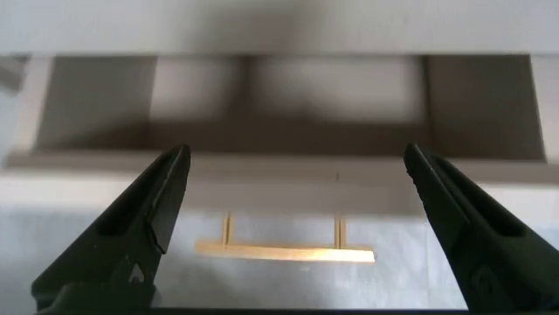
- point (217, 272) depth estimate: 63.0 cm
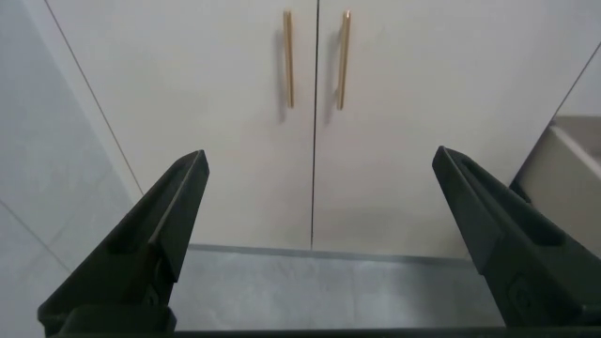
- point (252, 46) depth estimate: 44.2 cm
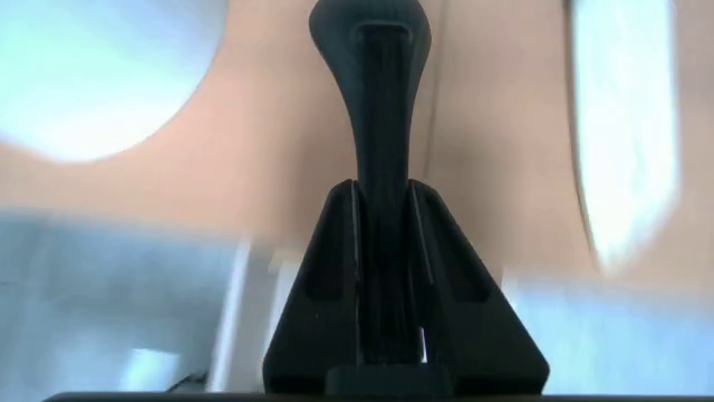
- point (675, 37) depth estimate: 19.6 cm
